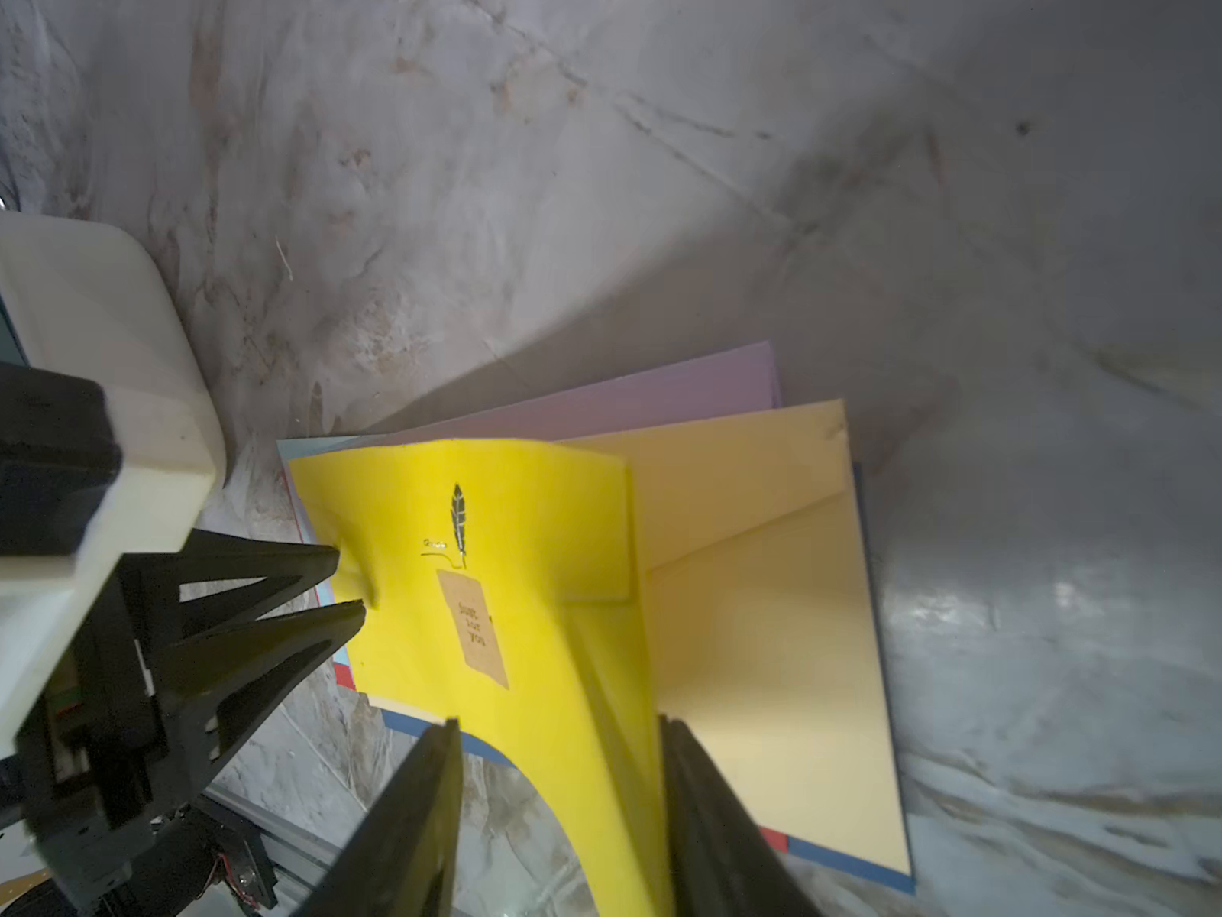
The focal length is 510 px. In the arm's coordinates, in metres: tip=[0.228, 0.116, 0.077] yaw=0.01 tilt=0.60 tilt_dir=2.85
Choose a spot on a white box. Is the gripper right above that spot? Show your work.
White box: pixel (96, 318)
Where the gripper would land: (673, 601)
Gap right in the image ≈ -0.252 m
Gap up in the image ≈ 0.065 m
Image right, in the arm's axes = (cos(yaw), sin(yaw)) = (cos(0.01), sin(0.01)) = (1.000, 0.010)
Image up, in the arm's axes = (-sin(yaw), cos(yaw)) = (-0.010, 1.000)
Move = gap right × image right + gap up × image up = -0.252 × (1.000, 0.010) + 0.065 × (-0.010, 1.000) = (-0.253, 0.062) m
Goal = tip + move = (0.228, 0.116) + (-0.253, 0.062) = (-0.025, 0.178) m
Length of the move = √((-0.253)² + 0.062²) = 0.260 m
Lined up (within 0.02 m)? 0.260 ≥ 0.02, so no
